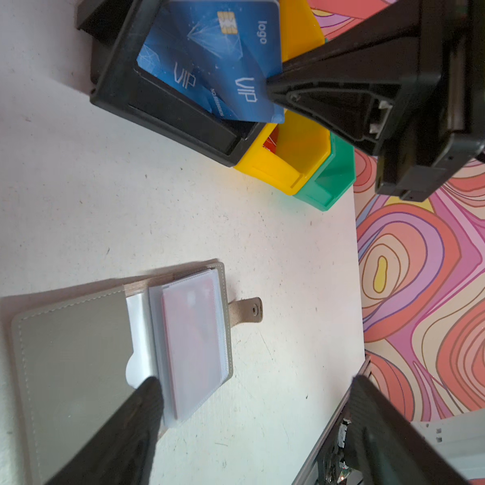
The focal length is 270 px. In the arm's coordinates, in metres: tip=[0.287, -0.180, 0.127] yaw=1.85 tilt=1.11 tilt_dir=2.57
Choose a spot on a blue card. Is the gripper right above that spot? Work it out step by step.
Blue card: at (211, 46)
Going straight down, the gripper lands at: (90, 354)
Offset right in the picture ~ 0.017 m
Offset up in the picture ~ 0.161 m
Picture right, in the arm's axes = (cos(yaw), sin(yaw)) = (cos(1.85), sin(1.85)) = (-0.276, 0.961)
Picture up, in the arm's axes = (-sin(yaw), cos(yaw)) = (-0.961, -0.276)
Move = offset right * picture right + offset up * picture up = 0.017 * (-0.276, 0.961) + 0.161 * (-0.961, -0.276) = (-0.159, -0.028) m
Target = tip + move = (0.287, -0.180) + (-0.159, -0.028) = (0.128, -0.208) m
Length of the move = sqrt((-0.159)**2 + (-0.028)**2) = 0.161 m
Lined up (within 0.02 m)? 0.161 >= 0.02, so no
